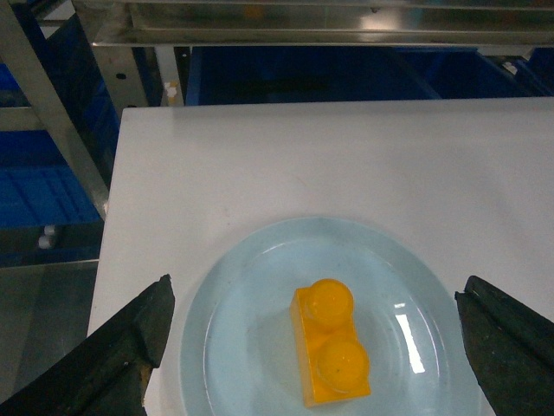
Checking pixel (48, 377) against pixel (325, 314), the farther from the camera turns out to be pixel (325, 314).
From the viewpoint of this photo, pixel (534, 196) is 12.9in away.
Going straight from pixel (325, 314) to pixel (46, 126) covers 18.7in.
From pixel (514, 309) to pixel (528, 263) it is 9.7in.
The camera depth at pixel (427, 362) is 8.9in.
Going straight from pixel (427, 362) to pixel (48, 377) covers 8.6in.
Between pixel (514, 309) and pixel (46, 126), the one closer to the camera is pixel (514, 309).
In this image, the depth of pixel (528, 263) is roughly 11.2in.
